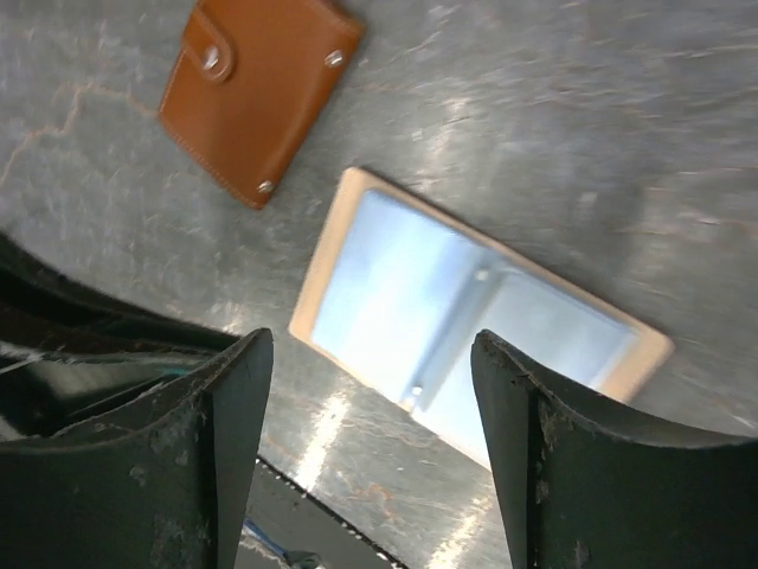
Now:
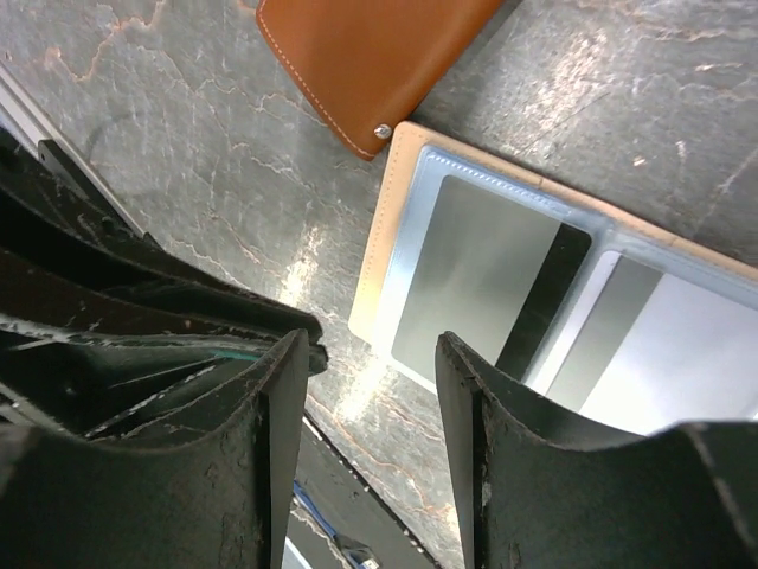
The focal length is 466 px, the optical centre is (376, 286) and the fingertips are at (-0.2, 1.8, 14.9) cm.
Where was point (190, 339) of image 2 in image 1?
[141, 356]
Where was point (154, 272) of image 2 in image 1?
[106, 310]
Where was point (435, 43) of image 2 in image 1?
[293, 120]
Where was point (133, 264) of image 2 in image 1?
[87, 305]
